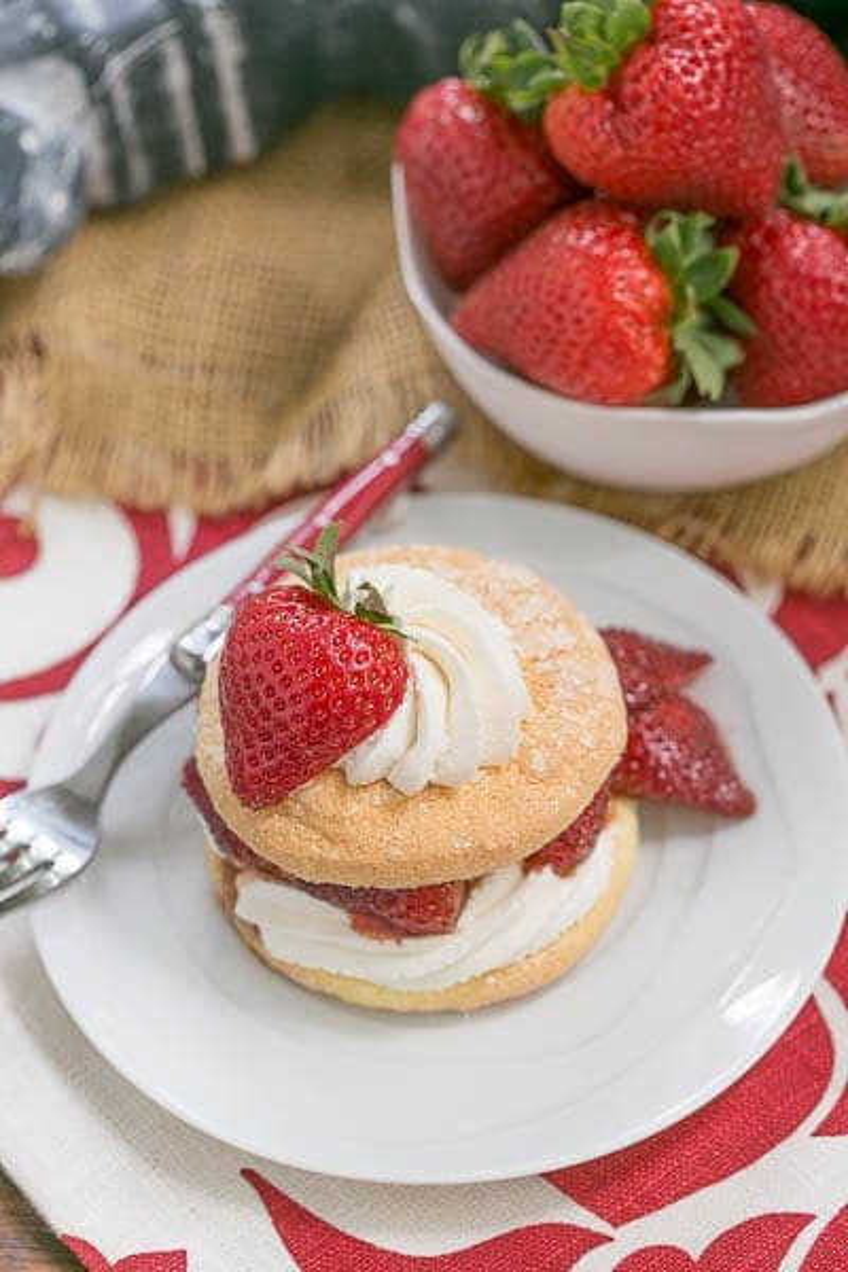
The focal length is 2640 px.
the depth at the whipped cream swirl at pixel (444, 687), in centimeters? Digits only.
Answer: 52.8
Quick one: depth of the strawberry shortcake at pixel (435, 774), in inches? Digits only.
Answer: 20.7
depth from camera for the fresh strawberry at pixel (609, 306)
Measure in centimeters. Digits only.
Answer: 59.0
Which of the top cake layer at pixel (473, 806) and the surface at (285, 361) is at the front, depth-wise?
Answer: top cake layer at pixel (473, 806)
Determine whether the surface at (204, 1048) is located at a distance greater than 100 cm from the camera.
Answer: No
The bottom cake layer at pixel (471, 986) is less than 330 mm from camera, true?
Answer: No
